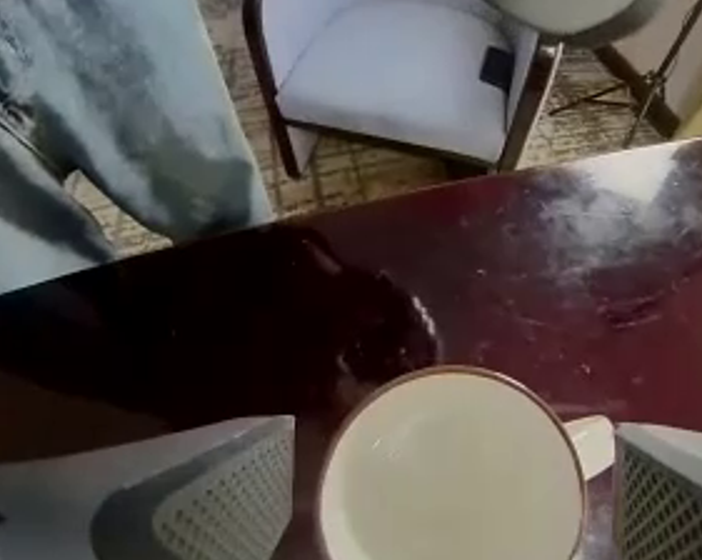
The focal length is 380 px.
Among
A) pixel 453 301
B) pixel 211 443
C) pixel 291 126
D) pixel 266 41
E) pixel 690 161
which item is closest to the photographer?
pixel 211 443

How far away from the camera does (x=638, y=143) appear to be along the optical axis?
1099mm

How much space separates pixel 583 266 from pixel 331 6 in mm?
1063

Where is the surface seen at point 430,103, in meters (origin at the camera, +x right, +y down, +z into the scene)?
(0.166, -0.397, 0.775)

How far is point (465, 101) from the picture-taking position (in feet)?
2.515

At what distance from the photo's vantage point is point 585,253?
0.720ft

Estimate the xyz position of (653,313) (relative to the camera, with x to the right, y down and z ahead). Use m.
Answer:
(0.195, 0.028, 0.195)

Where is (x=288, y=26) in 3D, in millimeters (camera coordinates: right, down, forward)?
(-179, -594, 804)

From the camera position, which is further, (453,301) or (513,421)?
(453,301)

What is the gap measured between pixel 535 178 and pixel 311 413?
22.0 cm

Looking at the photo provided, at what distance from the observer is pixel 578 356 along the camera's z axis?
7.63 inches

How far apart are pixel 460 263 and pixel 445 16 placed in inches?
40.26

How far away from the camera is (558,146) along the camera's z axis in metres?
1.142

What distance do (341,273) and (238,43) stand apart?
1.728m

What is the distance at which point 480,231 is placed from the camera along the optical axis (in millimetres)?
236

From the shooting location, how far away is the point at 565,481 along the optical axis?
9.3cm

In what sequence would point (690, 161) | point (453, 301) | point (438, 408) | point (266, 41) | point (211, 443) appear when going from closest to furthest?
point (211, 443)
point (438, 408)
point (453, 301)
point (690, 161)
point (266, 41)

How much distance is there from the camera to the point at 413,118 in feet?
2.608

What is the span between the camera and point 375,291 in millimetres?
227

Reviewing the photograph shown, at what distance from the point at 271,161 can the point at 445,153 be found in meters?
0.612

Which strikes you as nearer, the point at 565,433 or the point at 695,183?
the point at 565,433

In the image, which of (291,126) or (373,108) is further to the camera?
(291,126)

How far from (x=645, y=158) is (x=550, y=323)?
0.193 m
